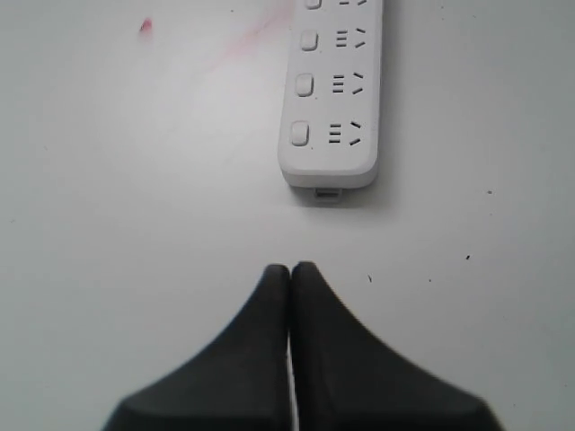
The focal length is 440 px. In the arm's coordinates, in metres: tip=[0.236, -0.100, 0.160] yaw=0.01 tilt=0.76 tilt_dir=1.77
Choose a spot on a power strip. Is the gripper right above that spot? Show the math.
Power strip: at (328, 152)
Going straight down, the gripper lands at: (336, 348)
Error right in the picture ~ 0.001 m
Error up in the picture ~ 0.128 m
Picture right, in the arm's axes = (cos(yaw), sin(yaw)) = (cos(0.01), sin(0.01)) = (1.000, 0.010)
Picture up, in the arm's axes = (-sin(yaw), cos(yaw)) = (-0.010, 1.000)
Move = error right * picture right + error up * picture up = 0.001 * (1.000, 0.010) + 0.128 * (-0.010, 1.000) = (0.000, 0.128) m
Goal = tip + move = (0.236, -0.100) + (0.000, 0.128) = (0.236, 0.028) m
Length of the move = sqrt(0.000**2 + 0.128**2) = 0.128 m
Lined up (within 0.02 m)? 0.128 >= 0.02, so no
